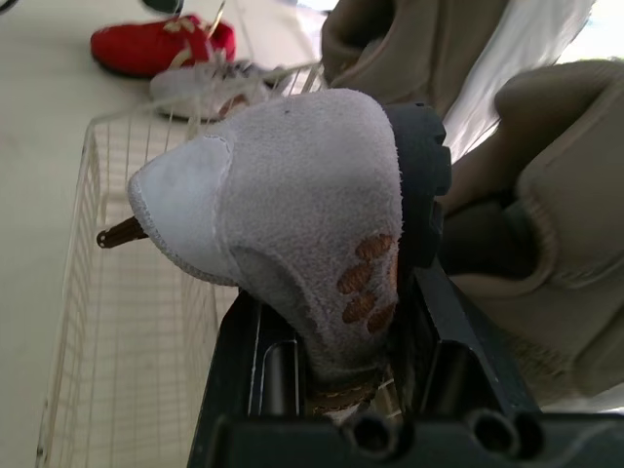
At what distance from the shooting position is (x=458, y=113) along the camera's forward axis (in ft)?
0.668

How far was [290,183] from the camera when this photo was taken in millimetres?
57

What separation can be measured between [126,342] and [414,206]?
28.2 centimetres

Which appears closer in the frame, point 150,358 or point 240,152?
point 240,152

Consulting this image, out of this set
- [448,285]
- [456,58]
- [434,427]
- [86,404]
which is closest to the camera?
[434,427]

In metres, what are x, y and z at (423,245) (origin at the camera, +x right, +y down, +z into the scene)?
(0.020, 0.003, 0.069)

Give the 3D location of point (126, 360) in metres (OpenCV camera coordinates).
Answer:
(-0.135, 0.096, 0.277)

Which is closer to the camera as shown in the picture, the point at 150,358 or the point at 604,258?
the point at 604,258

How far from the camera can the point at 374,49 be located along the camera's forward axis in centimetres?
18.6

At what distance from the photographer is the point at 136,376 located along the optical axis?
0.273m

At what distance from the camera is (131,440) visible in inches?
9.77

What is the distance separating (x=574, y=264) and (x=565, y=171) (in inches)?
0.78

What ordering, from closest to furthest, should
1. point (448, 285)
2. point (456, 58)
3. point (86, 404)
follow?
point (448, 285) → point (456, 58) → point (86, 404)

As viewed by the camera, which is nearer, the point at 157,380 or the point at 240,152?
the point at 240,152

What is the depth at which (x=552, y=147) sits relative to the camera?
79 millimetres

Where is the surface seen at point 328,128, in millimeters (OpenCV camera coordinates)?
(3, -16, 60)

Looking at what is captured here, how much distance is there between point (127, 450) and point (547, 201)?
279mm

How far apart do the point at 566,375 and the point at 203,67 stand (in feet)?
1.499

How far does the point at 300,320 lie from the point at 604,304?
66mm

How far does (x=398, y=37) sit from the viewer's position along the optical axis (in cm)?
17.1

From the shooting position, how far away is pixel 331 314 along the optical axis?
0.201 ft

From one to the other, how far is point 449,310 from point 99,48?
0.497 meters

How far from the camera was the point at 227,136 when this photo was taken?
0.064 m
